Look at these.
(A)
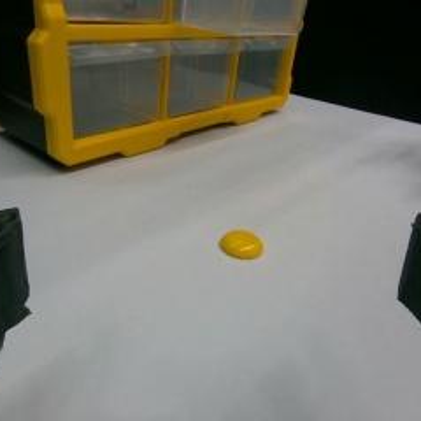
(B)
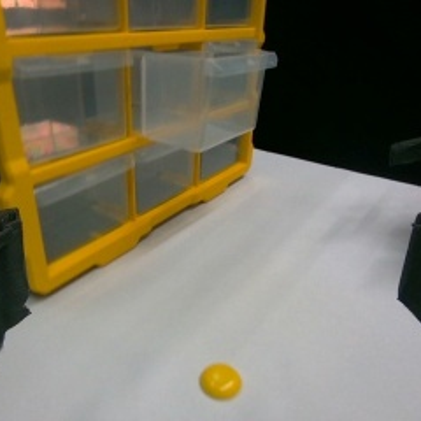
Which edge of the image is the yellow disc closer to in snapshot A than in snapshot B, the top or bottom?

top

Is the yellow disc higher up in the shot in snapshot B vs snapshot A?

no

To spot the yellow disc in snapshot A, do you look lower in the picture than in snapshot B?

no

